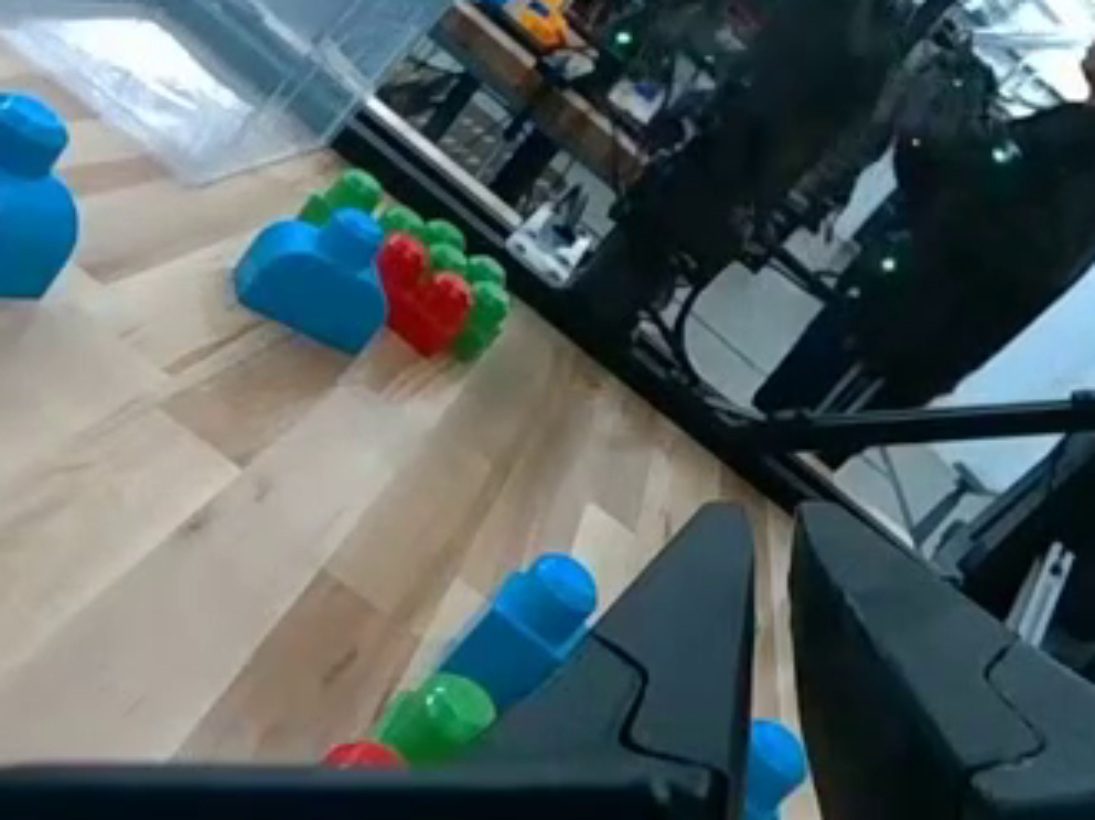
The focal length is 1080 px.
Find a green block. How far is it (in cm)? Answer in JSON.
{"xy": [435, 722], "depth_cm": 30.4}
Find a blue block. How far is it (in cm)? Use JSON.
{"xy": [1, 150], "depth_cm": 35.5}
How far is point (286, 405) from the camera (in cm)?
44.2
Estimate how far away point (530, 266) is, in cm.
75.9
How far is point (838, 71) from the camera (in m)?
0.702
